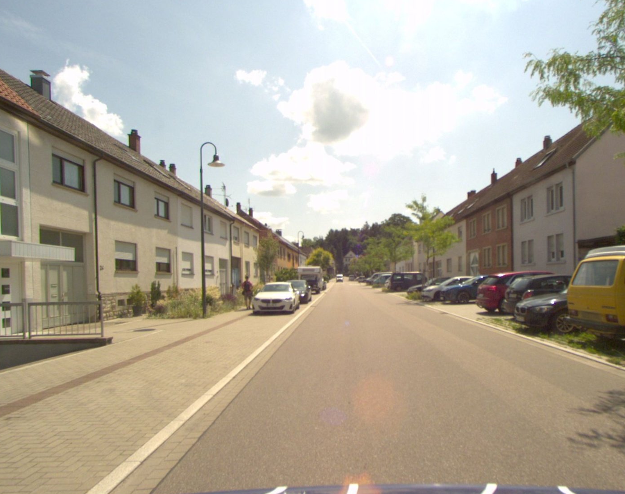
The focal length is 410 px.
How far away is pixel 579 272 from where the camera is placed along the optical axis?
27.3ft

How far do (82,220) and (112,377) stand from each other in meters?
10.9

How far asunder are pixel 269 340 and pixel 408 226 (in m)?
15.9

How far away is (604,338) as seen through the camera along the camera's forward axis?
23.6 feet

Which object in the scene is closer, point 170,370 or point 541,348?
point 170,370

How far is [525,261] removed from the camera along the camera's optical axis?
26573mm

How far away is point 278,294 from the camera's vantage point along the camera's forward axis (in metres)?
18.5

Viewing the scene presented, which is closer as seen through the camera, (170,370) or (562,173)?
(170,370)

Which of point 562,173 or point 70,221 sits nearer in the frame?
point 70,221

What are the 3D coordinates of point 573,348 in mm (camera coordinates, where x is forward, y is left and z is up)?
(8040, -5619, -2171)

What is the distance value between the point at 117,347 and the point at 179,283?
13.7 meters

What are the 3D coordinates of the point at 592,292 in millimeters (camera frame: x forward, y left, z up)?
(7781, -5795, -933)

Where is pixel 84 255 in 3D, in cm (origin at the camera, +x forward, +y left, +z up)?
(1676, 862, -42)

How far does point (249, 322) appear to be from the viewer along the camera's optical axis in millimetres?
15799

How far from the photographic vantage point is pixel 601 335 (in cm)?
716

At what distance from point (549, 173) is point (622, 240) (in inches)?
282

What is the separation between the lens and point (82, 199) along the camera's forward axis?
1650 cm

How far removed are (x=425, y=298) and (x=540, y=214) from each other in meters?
8.98

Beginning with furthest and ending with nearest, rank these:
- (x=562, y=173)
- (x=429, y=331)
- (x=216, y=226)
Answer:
(x=216, y=226), (x=562, y=173), (x=429, y=331)

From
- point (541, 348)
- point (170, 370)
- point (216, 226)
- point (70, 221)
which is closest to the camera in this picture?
point (170, 370)

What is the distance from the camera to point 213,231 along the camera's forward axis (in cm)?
3088

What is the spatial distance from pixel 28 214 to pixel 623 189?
1016 inches

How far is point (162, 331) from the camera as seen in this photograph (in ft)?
45.6
